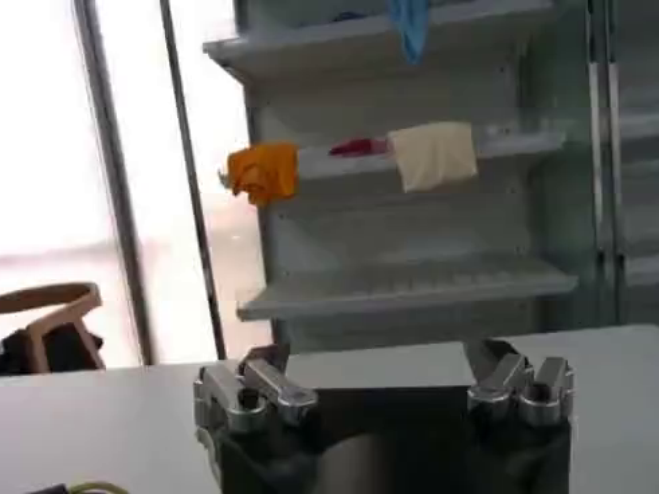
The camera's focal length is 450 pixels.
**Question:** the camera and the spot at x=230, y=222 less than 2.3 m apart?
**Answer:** yes

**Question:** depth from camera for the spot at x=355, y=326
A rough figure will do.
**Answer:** ~1.6 m

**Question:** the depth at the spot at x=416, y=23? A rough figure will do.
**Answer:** ~1.1 m

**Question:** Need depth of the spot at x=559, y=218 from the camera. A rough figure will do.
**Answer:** ~1.2 m

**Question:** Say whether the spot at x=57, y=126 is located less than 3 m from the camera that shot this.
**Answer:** yes

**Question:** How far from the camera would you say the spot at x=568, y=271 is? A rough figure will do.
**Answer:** ~1.2 m

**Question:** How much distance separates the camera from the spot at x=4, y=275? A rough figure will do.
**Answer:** ~2.1 m

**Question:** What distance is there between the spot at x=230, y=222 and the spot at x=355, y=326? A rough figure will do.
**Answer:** ~0.7 m

